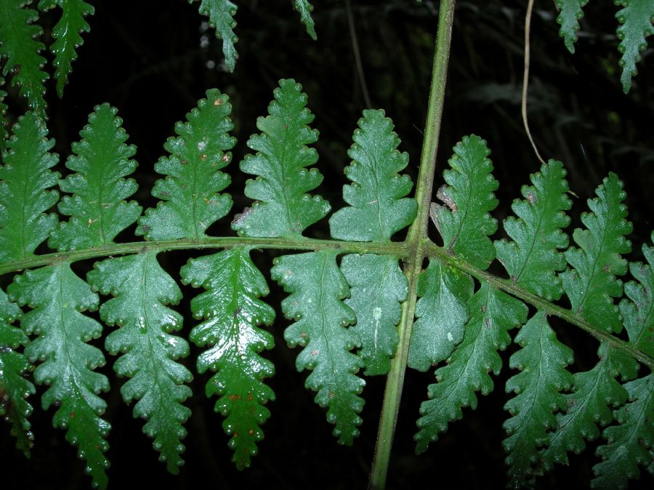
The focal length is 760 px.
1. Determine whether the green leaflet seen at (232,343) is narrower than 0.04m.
Yes
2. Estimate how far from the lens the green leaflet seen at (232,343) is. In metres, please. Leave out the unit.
0.170
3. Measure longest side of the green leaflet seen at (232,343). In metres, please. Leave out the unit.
0.048
